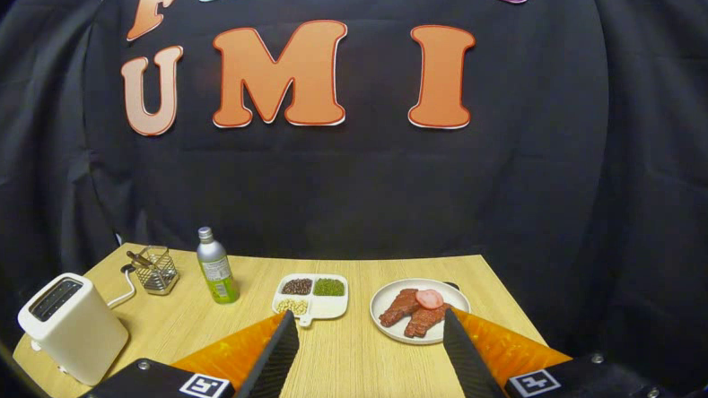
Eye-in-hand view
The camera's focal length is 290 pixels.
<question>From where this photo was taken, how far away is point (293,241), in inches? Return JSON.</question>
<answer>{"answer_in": 33.0}</answer>
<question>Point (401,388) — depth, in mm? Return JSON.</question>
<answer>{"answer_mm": 356}</answer>
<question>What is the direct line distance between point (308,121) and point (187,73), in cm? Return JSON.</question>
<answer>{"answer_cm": 41.5}</answer>
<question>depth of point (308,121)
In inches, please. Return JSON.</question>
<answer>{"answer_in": 27.5}</answer>
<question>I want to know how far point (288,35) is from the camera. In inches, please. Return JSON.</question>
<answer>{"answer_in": 24.1}</answer>
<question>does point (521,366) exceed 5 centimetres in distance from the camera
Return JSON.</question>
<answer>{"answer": true}</answer>
